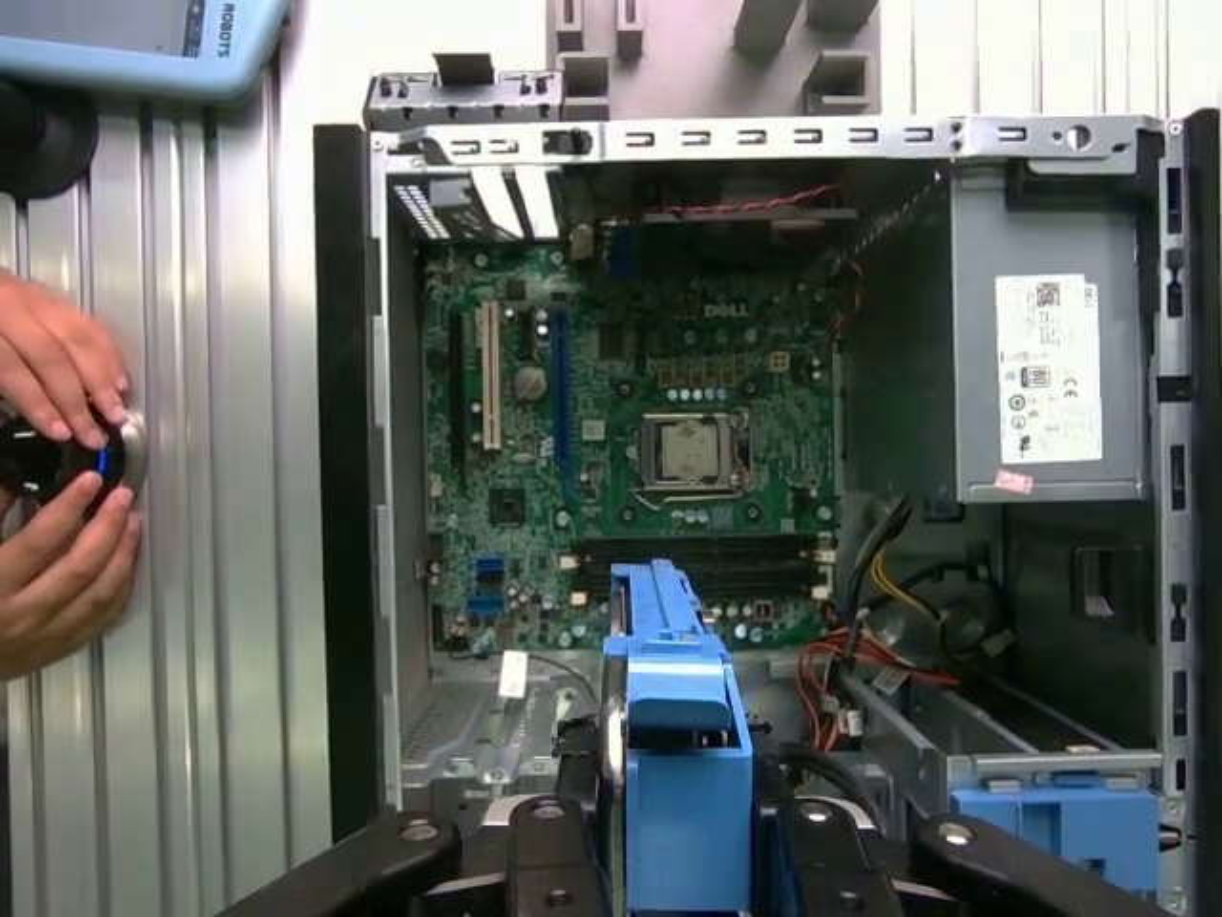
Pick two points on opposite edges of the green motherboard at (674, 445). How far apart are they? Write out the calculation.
Physical size ≈ 24.5 cm
Edge pixels: (429, 447), (836, 444)
Size in the image = √((836 − 429)² + (447 − 444)²) = 407 px
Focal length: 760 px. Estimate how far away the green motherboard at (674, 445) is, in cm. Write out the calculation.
Distance = focal length × physical size ÷ size in the image = 760 × 24.5 ÷ 407 = 45.7 cm
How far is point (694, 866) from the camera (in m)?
0.125
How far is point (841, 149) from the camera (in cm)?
29.5
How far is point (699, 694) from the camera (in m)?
0.131
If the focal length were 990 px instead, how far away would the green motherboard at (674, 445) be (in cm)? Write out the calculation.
Distance = focal length × physical size ÷ size in the image = 990 × 24.5 ÷ 407 = 59.6 cm
